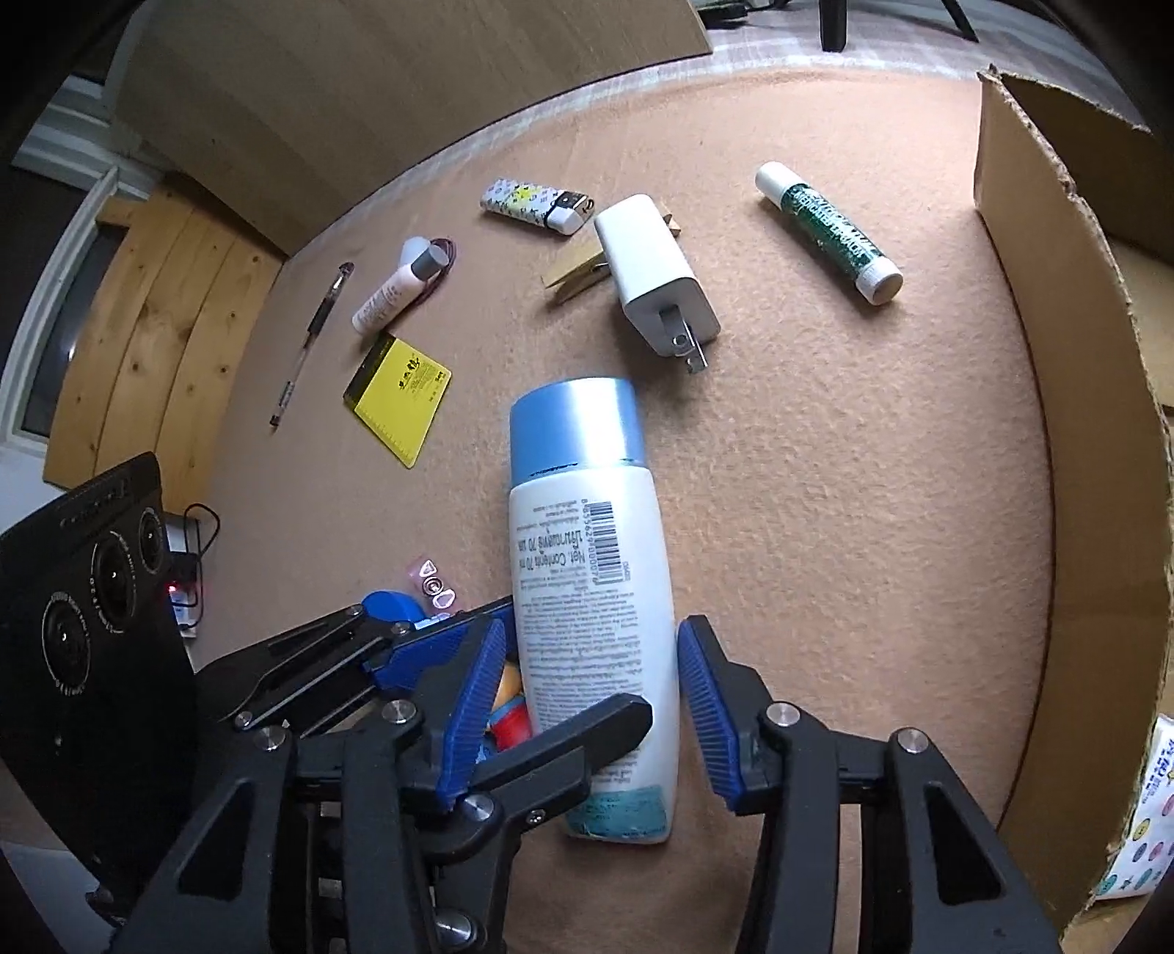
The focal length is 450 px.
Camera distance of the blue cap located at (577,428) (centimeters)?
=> It's roughly 12.7 centimeters from the lens.
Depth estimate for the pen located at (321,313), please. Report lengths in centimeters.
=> It's 29.7 centimeters away.
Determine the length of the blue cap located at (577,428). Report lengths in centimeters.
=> Best guess, 4.0 centimeters.
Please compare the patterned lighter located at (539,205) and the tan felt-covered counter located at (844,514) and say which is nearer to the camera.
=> That would be the tan felt-covered counter.
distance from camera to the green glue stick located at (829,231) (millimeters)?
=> About 112 millimeters from the camera.
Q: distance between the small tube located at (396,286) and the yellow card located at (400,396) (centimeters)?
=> Approximately 6.7 centimeters.
